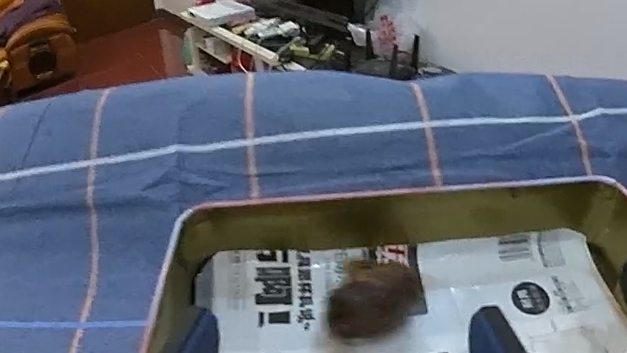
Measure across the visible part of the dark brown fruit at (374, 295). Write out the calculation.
True size ≈ 3.2 cm
Edges: (374, 262), (374, 339)
Size in pixels = 339 − 262 = 77 px
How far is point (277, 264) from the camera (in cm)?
19.9
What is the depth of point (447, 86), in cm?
24.0
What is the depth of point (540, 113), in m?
0.232
